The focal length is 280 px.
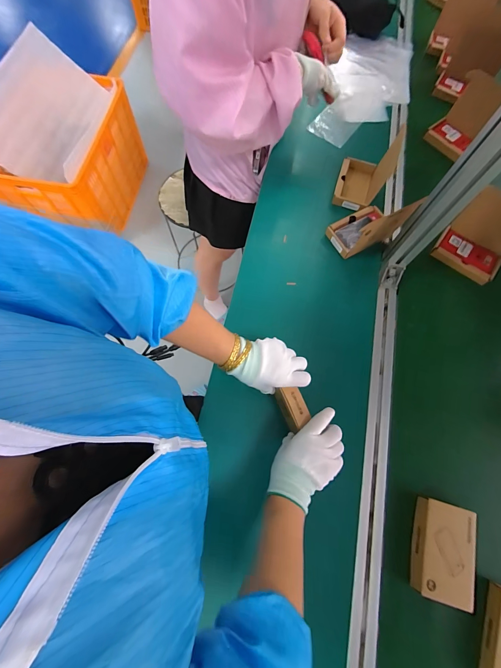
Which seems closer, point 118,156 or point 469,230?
point 469,230

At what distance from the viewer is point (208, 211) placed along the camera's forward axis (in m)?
0.89

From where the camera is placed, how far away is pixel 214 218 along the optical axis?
0.90 meters

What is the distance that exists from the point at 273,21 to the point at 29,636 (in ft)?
2.46

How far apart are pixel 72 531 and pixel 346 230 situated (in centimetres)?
68.1

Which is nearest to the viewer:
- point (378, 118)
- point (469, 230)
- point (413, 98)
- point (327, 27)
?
point (327, 27)

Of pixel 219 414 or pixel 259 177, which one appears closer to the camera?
pixel 219 414

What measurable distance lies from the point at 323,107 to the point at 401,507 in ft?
3.24

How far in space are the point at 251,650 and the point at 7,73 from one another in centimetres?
211.7

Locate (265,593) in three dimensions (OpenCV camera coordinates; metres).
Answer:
(0.016, 0.264, 0.288)

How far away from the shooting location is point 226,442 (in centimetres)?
50.8

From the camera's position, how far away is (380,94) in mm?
848

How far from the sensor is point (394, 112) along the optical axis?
833 mm

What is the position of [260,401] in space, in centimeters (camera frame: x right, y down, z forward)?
(2.0, 12.9, 53.8)

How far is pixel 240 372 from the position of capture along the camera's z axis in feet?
1.48

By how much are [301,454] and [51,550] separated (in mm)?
343

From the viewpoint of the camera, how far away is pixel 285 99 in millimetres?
530

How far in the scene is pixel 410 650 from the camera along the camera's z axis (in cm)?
56.0

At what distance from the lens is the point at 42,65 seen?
1.32 metres

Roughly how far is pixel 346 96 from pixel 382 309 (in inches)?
20.20

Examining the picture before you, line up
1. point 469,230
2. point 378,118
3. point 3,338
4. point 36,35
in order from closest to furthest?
point 3,338, point 469,230, point 378,118, point 36,35

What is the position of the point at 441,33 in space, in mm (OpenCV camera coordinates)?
(665, -1047, 986)

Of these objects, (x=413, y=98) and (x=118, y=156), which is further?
(x=118, y=156)
